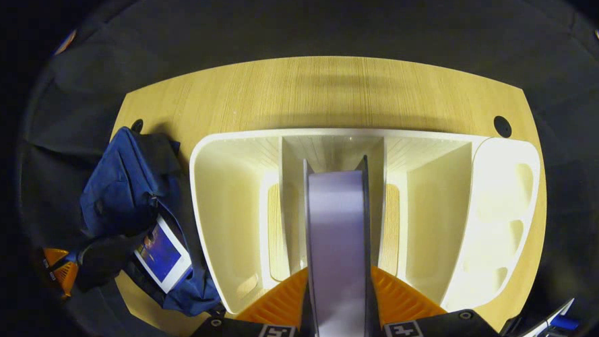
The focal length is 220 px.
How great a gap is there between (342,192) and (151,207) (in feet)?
1.074

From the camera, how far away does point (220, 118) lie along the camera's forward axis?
15.14 inches

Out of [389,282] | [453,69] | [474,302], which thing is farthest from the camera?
[453,69]

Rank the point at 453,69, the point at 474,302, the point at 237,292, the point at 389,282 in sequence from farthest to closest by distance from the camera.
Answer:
the point at 453,69, the point at 237,292, the point at 474,302, the point at 389,282

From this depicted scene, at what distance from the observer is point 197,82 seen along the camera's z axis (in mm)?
408

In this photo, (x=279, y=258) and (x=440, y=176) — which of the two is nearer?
(x=440, y=176)

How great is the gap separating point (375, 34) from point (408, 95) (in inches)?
5.55

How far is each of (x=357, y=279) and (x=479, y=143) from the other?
161 millimetres

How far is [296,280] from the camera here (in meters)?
0.118

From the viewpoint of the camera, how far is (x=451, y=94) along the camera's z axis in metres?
0.324

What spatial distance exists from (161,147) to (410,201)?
446 mm

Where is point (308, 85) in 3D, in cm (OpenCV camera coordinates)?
(1.2, -17.1, 36.7)

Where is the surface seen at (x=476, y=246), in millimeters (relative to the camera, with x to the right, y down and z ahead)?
(173, 87, 148)

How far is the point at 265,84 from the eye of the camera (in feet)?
1.247

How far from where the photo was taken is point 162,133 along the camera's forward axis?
407 mm

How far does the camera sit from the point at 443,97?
32.6cm

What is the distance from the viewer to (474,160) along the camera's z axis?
0.469 feet

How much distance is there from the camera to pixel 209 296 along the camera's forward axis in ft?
0.976

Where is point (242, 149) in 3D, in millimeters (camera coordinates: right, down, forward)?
(-53, -20, 196)

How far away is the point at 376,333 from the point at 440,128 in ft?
1.239

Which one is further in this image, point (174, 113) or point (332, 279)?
point (174, 113)

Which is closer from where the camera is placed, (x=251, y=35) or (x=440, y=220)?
(x=440, y=220)

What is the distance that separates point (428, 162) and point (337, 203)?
16.7 cm
